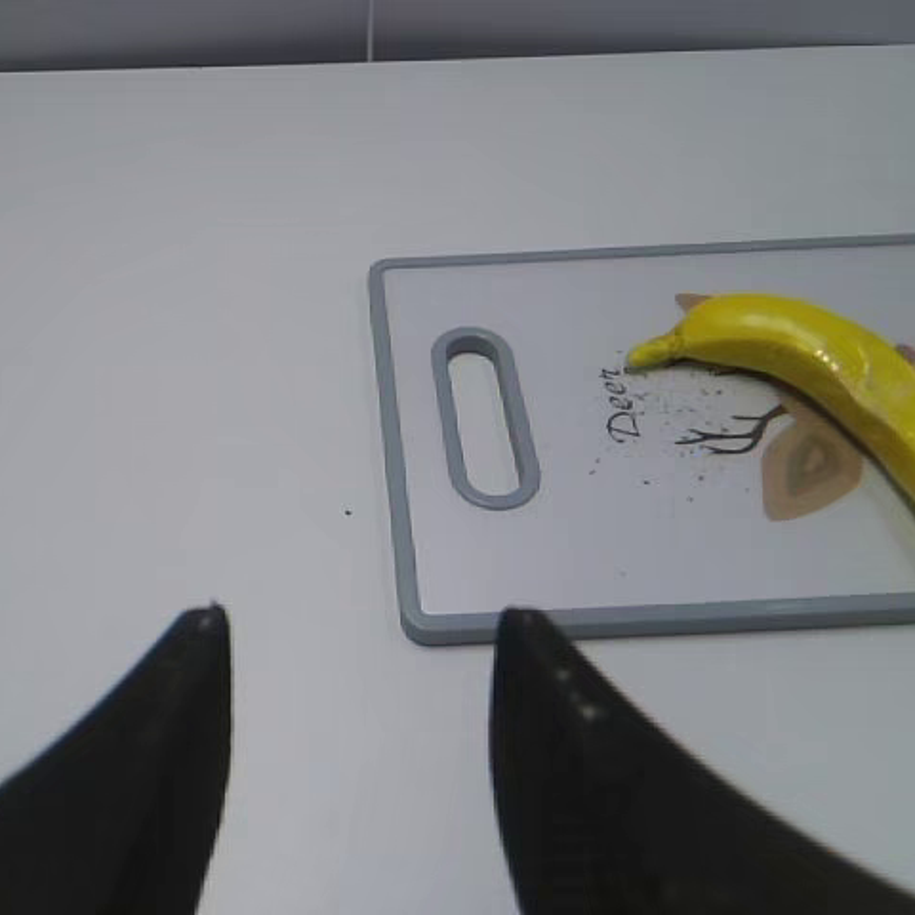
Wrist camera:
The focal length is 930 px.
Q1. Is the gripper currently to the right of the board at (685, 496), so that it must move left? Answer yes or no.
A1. No.

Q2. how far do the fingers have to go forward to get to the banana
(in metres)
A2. 0.327

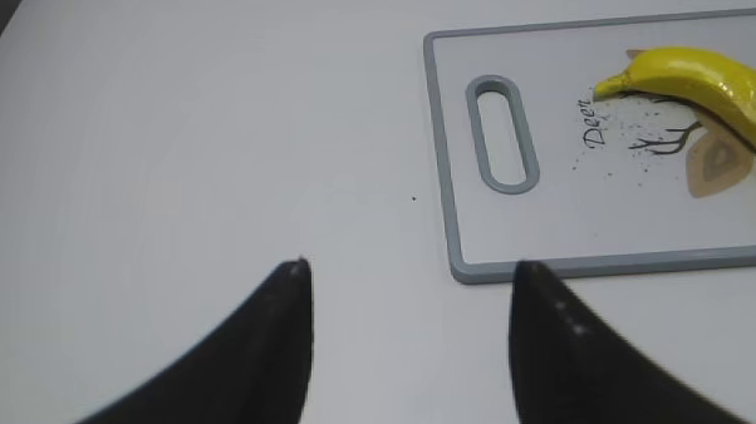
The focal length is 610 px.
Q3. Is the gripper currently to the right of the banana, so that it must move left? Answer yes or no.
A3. No.

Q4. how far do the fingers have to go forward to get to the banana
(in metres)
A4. 0.326

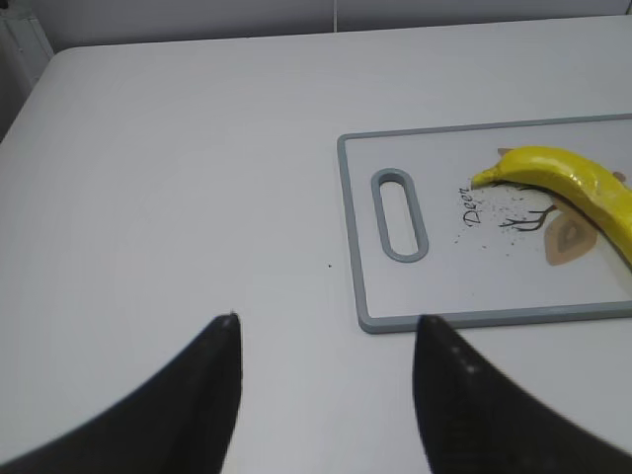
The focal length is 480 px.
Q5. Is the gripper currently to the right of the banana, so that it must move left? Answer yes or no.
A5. No.

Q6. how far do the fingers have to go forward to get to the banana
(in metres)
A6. 0.325

